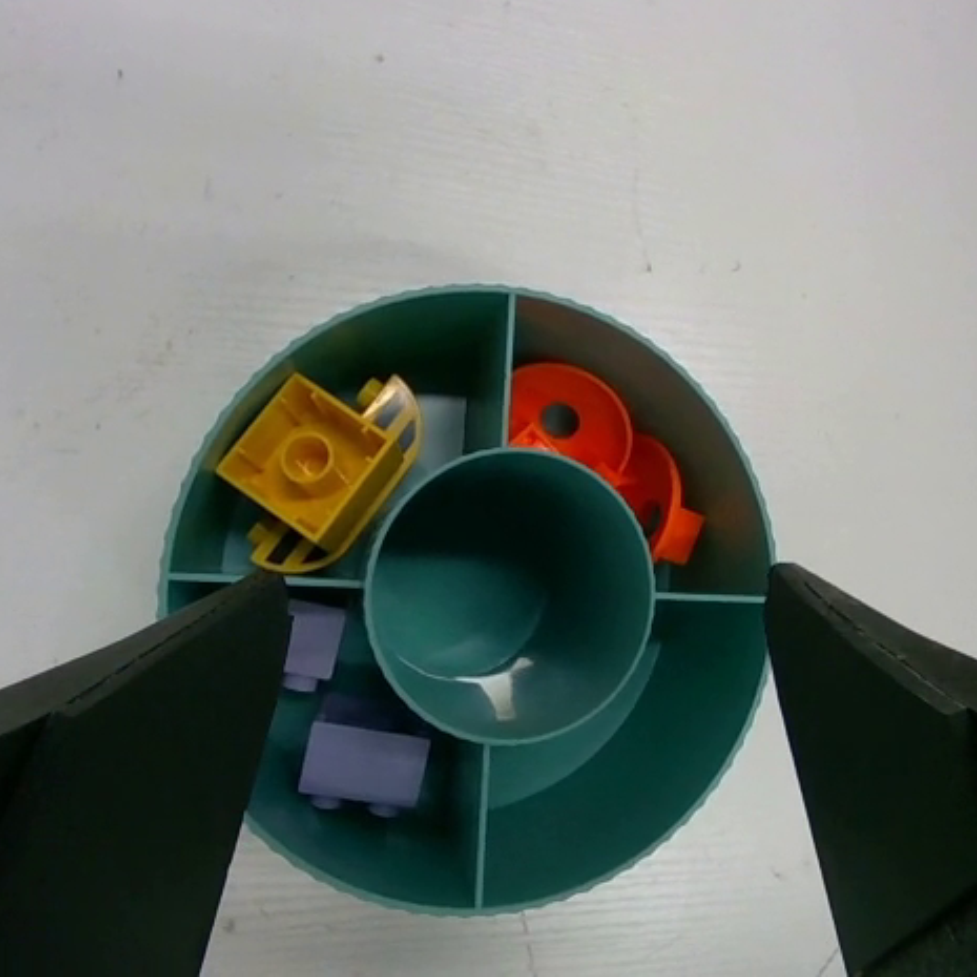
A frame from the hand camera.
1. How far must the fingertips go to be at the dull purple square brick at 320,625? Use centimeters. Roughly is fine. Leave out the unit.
9
